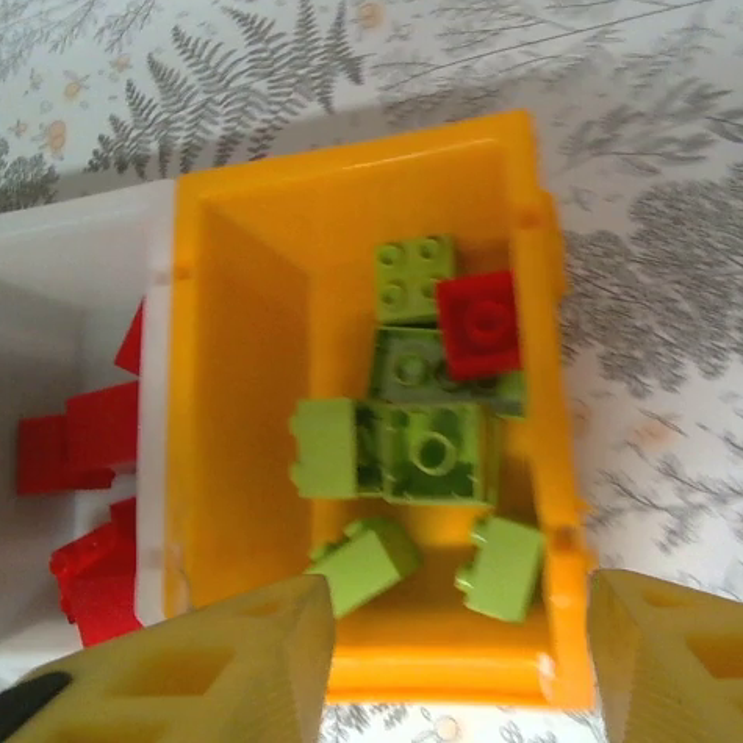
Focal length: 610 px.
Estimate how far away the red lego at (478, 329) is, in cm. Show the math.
Real size ≈ 3.5 cm
Edge pixels: (472, 276), (484, 375)
Apparent size = √((484 − 472)² + (375 − 276)²) = 100 px
Depth = focal length × real size ÷ apparent size = 610 × 3.5 ÷ 100 = 21.4 cm
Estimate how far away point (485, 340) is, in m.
0.211
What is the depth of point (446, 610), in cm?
22.9
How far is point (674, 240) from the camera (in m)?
0.238
